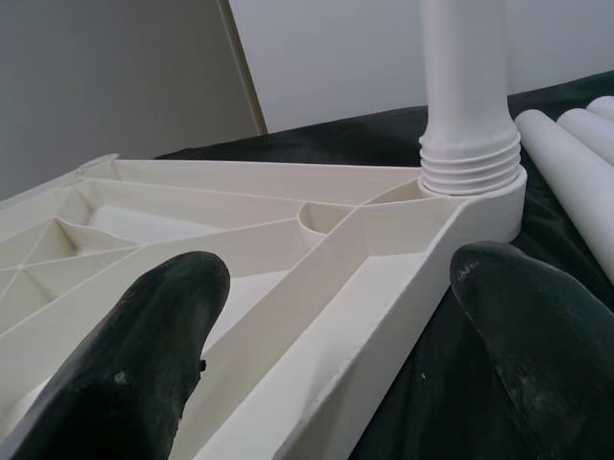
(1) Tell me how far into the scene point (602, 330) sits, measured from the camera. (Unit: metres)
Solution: 0.061
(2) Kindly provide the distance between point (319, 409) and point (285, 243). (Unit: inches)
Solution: 5.0
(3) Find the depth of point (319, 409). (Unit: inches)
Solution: 4.3
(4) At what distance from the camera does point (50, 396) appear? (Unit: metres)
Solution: 0.056
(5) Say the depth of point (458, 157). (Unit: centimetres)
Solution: 19.0
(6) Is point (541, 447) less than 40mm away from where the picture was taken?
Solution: No
